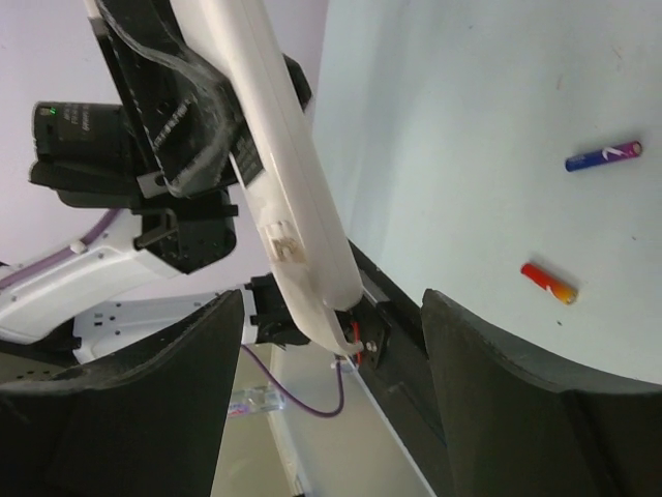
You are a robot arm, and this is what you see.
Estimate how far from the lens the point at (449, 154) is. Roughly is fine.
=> Roughly 15 inches from the viewpoint.
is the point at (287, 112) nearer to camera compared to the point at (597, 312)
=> yes
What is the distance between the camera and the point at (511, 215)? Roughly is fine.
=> 13 inches or so.
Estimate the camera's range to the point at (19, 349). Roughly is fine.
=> Roughly 15 inches from the viewpoint.
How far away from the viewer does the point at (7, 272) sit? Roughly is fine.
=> 14 inches.
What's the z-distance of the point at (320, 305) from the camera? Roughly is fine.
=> I'd estimate 5 inches.
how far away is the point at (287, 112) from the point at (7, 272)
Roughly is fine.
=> Around 14 inches.
